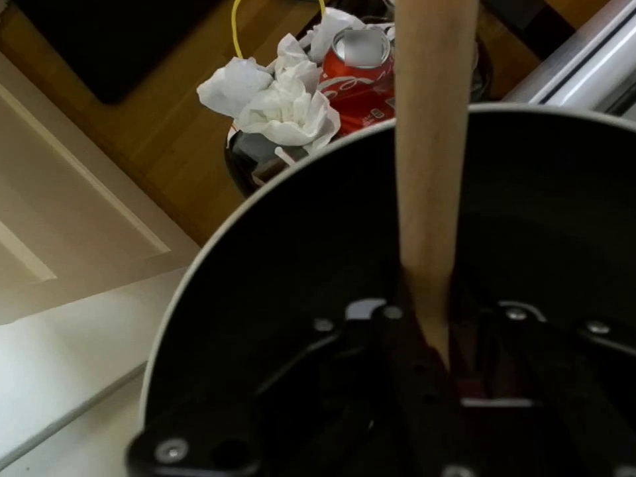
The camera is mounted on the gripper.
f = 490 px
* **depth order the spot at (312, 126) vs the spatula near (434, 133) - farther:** spot at (312, 126)
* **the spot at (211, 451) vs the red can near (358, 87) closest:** spot at (211, 451)
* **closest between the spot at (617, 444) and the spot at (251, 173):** spot at (617, 444)
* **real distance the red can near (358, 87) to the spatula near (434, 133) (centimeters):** 35.2
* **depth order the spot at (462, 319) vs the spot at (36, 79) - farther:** spot at (36, 79)
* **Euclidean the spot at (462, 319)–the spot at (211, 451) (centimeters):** 9.2
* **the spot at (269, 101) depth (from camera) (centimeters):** 47.4
